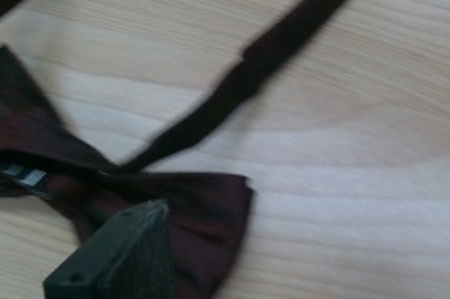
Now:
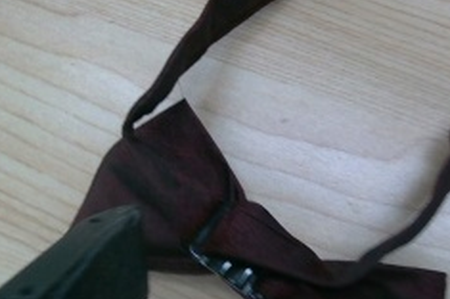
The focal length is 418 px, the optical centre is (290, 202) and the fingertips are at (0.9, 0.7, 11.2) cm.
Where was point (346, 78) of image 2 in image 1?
[163, 21]
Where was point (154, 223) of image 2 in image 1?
out of view
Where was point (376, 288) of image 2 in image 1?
[184, 196]
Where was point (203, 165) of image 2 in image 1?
[23, 100]
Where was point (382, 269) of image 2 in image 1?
[184, 176]
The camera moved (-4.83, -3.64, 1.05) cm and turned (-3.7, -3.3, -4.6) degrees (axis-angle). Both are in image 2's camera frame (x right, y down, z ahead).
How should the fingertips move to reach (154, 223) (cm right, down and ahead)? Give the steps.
In image 1: out of view, so can't triangulate
Estimated depth ≈ 11.8 cm
Right of the camera = (x − centre x) × depth ÷ focal length = (154 − 290) × 11.8 ÷ 418 = -3.8 cm
Down from the camera = (y − centre y) × depth ÷ focal length = (223 − 202) × 11.8 ÷ 418 = 0.6 cm
From the fingertips = (right, down, depth) − fingertips = (-3.8, 0.6, 11.8) − (0.9, 0.7, 11.2) = (-4.7, -0.1, 0.6) cm
Between the fingers? maybe
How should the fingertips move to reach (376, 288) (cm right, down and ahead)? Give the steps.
In image 1: (184, 196)
Lens distortion: small
Corrected for the turn = (184, 196) rotated by (3.7, 3.3, 4.6) degrees = (211, 162)
Disparity in x = 211 − 376 = -165 px
Pixels from centre = 211 − 290 = -79 px
Depth = (focal length × move right − pixels from centre × move ahead) ÷ disparity = (418 × (-4.83) − (-79) × 1.05) ÷ (-165) = (-2018.94 − (-82.95)) ÷ (-165) = -1935.99 ÷ (-165) = 11.7 cm
Right of the camera = (x − centre x) × depth ÷ focal length = (376 − 290) × 11.7 ÷ 418 = 2.4 cm
Down from the camera = (y − centre y) × depth ÷ focal length = (288 − 202) × 11.7 ÷ 418 = 2.4 cm
From the fingertips = (right, down, depth) − fingertips = (2.4, 2.4, 11.7) − (0.9, 0.7, 11.2) = (1.5, 1.7, 0.5) cm
Between the fingers? no
